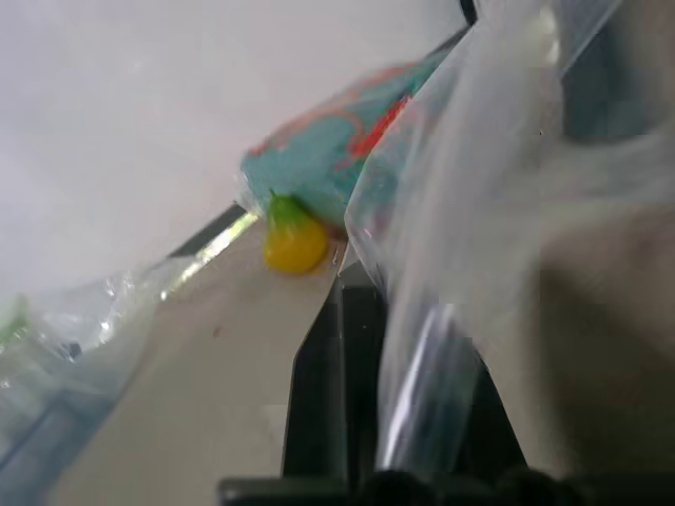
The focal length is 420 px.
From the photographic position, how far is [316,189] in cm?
35.2

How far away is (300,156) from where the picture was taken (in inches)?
13.97

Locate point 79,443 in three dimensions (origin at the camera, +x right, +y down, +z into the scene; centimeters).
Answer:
(-18.3, 13.3, 29.2)

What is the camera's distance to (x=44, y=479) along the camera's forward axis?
0.896 feet

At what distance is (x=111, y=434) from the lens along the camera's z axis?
0.957 feet

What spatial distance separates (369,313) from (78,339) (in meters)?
0.322

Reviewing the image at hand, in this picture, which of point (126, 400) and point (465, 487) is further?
point (126, 400)

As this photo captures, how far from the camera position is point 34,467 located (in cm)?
27.1

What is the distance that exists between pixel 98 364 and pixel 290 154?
228 millimetres

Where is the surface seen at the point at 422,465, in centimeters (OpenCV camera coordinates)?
(1.3, 3.3, 6.6)

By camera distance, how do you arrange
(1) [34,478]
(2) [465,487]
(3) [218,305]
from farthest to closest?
(3) [218,305] → (1) [34,478] → (2) [465,487]

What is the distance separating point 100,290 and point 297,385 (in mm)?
351

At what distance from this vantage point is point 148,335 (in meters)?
0.363

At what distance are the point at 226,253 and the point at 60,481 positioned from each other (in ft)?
0.811

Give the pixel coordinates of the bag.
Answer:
(475, 179)

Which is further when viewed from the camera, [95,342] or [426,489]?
[95,342]

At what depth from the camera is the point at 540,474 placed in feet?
0.165

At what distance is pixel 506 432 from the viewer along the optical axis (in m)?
0.068
